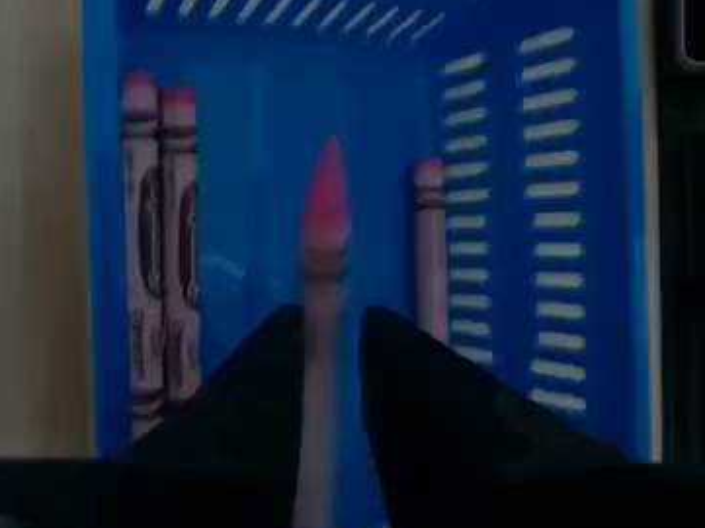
(1) To center the pink crayon located at (426,175) on the gripper's axis, what sideways and vertical motion is required?
Solution: Right by 0.03 m, up by 0.01 m
(2) In the gripper's own frame, what's the up/down move from the current aim to the magenta crayon located at (180,163)?
Solution: Up by 0.02 m
(3) If we only count the gripper's forward direction, how far is the magenta crayon located at (180,163) from the fingertips?
Solution: Approx. 0.04 m
(4) how much further forward from the gripper tips to the pink crayon located at (426,175)
Solution: Approx. 0.07 m
(5) Align with the magenta crayon located at (180,163): left or right?
Solution: Left
